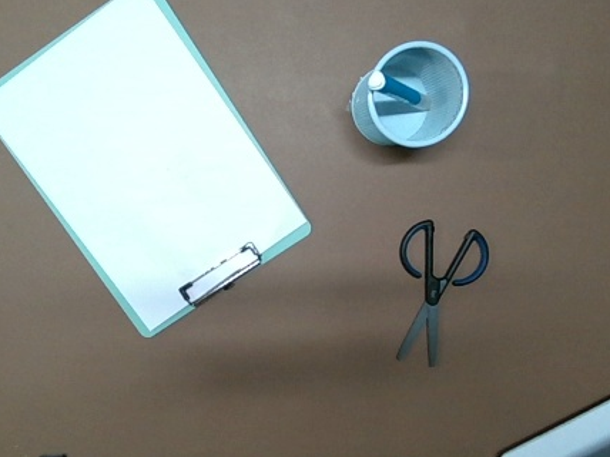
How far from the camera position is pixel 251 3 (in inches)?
22.65

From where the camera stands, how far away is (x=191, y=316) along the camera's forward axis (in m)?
0.597

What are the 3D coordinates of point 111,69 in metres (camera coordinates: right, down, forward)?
(-0.199, -0.163, 0.568)

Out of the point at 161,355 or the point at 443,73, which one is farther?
the point at 161,355

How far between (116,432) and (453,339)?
1.305 feet

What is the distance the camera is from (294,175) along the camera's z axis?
59.3 cm

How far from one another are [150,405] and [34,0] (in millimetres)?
443

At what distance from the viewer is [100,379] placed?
0.595 metres

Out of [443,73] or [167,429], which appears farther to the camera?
[167,429]

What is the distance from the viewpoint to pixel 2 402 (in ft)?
1.929

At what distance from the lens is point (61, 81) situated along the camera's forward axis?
565 millimetres

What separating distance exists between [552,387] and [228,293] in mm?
386

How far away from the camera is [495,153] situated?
1.993 ft

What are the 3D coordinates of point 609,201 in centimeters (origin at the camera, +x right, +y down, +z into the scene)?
(33.1, -2.8, 62.1)

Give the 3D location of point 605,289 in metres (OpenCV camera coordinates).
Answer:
(0.335, 0.070, 0.630)

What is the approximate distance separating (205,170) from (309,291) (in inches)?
6.76

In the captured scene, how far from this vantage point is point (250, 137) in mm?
585

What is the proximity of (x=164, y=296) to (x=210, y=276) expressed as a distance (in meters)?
0.055

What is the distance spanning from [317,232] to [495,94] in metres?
0.236

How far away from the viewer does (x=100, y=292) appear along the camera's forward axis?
1.925 ft

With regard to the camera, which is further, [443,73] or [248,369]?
[248,369]
